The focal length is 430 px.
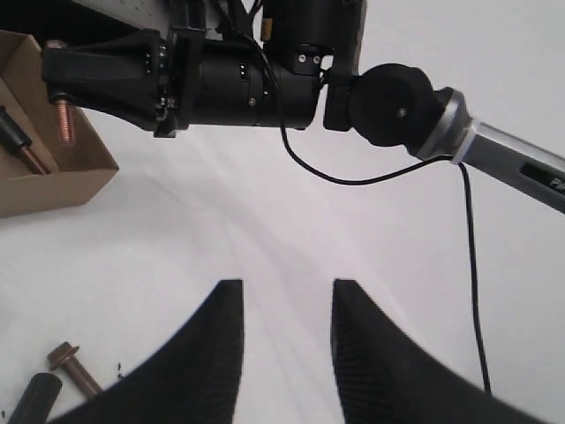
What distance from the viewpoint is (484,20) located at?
0.701 meters

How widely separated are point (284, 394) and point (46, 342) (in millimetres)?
224

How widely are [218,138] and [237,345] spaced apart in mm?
572

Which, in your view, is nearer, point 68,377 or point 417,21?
point 68,377

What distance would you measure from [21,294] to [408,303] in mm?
640

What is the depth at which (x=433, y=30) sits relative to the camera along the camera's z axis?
2.429ft

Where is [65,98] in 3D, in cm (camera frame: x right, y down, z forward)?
(-12.3, -5.4, 24.9)

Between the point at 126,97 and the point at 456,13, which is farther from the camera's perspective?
the point at 456,13

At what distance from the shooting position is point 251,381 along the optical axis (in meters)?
0.392

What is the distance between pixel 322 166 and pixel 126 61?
62.3 centimetres

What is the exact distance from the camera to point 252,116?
11.40 inches

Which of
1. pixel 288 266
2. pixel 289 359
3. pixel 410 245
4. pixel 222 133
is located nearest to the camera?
pixel 289 359

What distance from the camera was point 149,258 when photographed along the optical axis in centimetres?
39.1

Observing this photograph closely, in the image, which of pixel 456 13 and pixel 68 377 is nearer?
pixel 68 377

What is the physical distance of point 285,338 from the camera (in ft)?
1.538

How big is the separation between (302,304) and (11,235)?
333mm

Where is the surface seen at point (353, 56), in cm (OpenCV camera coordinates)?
(4.9, -9.5, 30.3)

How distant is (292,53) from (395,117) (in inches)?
3.25

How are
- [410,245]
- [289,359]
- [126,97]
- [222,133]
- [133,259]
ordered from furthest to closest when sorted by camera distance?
[410,245]
[222,133]
[289,359]
[133,259]
[126,97]

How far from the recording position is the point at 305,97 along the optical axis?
0.988 feet

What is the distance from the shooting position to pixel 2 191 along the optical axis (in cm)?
27.9

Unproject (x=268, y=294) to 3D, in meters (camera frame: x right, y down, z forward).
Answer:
(-0.016, 0.116, 0.496)

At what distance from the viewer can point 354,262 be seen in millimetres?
756
